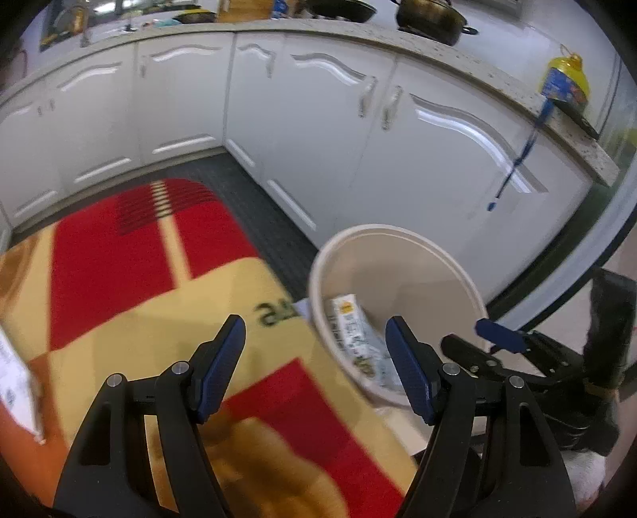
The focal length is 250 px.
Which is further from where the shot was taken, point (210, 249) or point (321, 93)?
point (321, 93)

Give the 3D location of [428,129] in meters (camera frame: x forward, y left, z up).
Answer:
(0.390, -0.221, 0.255)

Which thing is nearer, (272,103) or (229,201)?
(272,103)

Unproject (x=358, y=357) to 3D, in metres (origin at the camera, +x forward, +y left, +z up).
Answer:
(0.389, -0.073, -0.164)

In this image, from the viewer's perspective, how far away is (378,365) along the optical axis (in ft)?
1.311

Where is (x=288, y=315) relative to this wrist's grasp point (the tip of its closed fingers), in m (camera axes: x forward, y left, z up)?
(0.033, 0.018, -0.002)

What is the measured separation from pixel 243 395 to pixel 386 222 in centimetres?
52.4

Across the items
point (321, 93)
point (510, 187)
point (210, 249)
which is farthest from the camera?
point (321, 93)

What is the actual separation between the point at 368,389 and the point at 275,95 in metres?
0.879

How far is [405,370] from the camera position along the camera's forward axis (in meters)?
0.088

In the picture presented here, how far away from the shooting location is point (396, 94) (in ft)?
1.320

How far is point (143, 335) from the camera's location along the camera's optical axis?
12.3 cm

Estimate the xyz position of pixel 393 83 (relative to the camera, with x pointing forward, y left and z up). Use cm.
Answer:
(39.7, -16.4, 37.1)

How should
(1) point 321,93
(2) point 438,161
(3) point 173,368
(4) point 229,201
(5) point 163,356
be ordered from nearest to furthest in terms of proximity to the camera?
(3) point 173,368
(5) point 163,356
(2) point 438,161
(1) point 321,93
(4) point 229,201

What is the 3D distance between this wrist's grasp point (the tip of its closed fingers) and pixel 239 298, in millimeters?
59

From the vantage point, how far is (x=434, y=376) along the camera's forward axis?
0.071 m

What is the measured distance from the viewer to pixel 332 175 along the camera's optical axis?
25.77 inches

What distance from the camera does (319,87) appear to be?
0.549m

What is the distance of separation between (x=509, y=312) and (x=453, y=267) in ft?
0.567

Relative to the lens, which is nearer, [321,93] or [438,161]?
[438,161]

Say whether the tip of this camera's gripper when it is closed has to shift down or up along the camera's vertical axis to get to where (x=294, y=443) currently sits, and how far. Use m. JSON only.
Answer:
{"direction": "down", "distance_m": 0.066}

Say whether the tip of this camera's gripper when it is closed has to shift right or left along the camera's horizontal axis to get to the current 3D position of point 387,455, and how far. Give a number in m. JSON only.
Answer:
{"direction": "right", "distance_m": 0.045}

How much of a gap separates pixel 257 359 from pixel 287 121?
77.9 cm

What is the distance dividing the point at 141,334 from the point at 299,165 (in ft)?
2.402

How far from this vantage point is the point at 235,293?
0.528 ft

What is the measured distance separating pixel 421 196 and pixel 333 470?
494 mm

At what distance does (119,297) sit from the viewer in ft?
0.435
